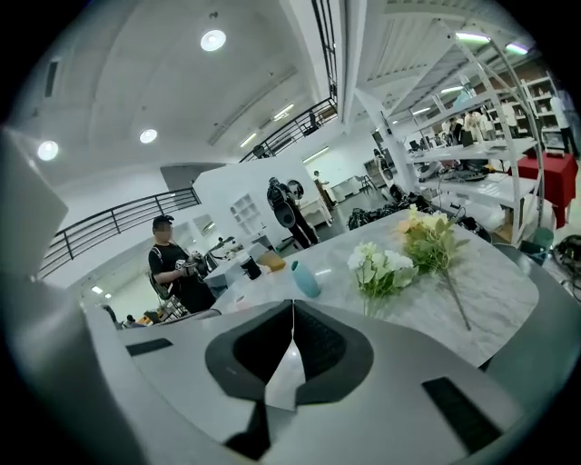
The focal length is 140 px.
Q: Is the surface at (202, 148) farther from the camera than the surface at (193, 192), or is it the other way around? Tell me briefly.
A: The surface at (202, 148) is the farther one.
Q: Is the surface at (408, 318) farther from the camera than the surface at (316, 143), or is it the other way around? Tell me briefly.
A: The surface at (316, 143) is the farther one.
Q: Is the surface at (377, 241) farther from the camera than the surface at (404, 147), or is it the other way around? Tell me briefly.
A: The surface at (404, 147) is the farther one.
Q: Camera-to-surface at (212, 258) range? A rough figure will do. Tell me briefly.
A: I'd say 362 cm.
Q: In the actual world, the surface at (202, 148) is how far from the surface at (404, 147)? A rough figure will do. Tell me briefly.
A: 812 cm or so.
Q: Can you estimate how far the surface at (212, 258) is from the surface at (193, 192)? A rough figure will do. Tell me briefly.
A: Best guess: 313 cm.
